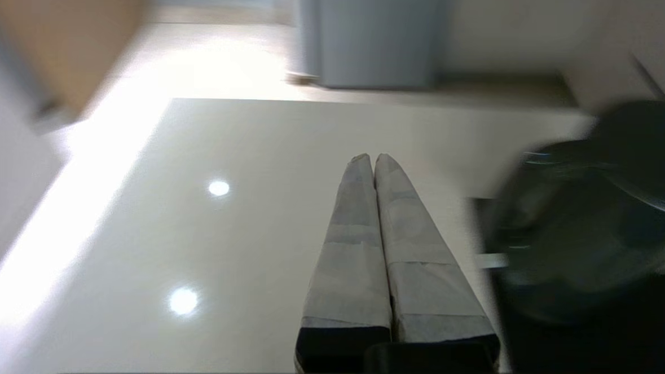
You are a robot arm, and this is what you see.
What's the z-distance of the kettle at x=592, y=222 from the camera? I'd estimate 32 cm.
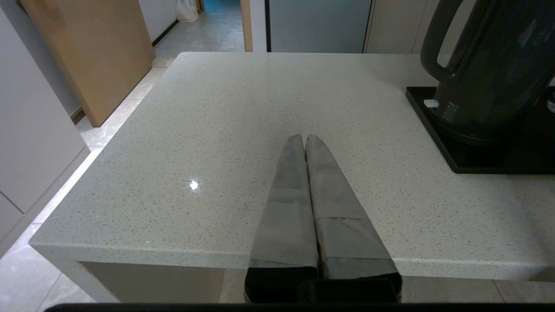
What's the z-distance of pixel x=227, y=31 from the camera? I'd estimate 381 cm.
